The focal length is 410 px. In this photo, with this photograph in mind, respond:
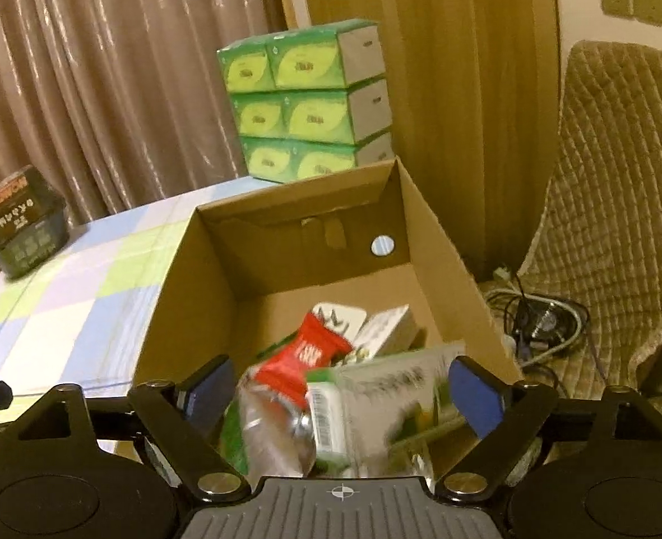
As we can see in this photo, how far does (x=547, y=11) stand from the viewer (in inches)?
25.09

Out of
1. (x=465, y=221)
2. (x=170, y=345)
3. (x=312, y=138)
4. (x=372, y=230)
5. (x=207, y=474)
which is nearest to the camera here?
(x=207, y=474)

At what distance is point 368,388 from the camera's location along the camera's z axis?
0.242 meters

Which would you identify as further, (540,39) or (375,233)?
(540,39)

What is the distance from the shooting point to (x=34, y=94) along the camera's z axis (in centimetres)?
123.4

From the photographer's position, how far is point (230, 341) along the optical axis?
0.417m

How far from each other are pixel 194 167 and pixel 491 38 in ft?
4.146

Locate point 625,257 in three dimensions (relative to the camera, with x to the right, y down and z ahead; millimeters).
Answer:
(486, -17, 573)

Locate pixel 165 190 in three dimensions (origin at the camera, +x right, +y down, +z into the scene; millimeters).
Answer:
(-669, -317, 1586)

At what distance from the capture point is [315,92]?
0.542 metres

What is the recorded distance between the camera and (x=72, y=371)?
437mm

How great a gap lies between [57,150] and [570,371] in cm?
178.1

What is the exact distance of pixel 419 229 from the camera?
1.230 ft

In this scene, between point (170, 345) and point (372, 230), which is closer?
point (170, 345)

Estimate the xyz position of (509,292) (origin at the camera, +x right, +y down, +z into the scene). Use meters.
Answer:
(0.368, 0.049, 0.813)

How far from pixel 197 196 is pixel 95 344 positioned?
36.5 cm

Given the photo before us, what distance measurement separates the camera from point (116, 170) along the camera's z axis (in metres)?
1.478

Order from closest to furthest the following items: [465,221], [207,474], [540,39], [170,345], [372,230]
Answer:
1. [207,474]
2. [170,345]
3. [372,230]
4. [540,39]
5. [465,221]

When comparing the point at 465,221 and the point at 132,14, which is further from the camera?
the point at 132,14

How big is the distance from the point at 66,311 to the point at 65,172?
118.1 centimetres

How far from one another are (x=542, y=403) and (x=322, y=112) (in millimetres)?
536

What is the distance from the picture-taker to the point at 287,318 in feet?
1.444

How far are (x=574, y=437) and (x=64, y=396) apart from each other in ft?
0.367
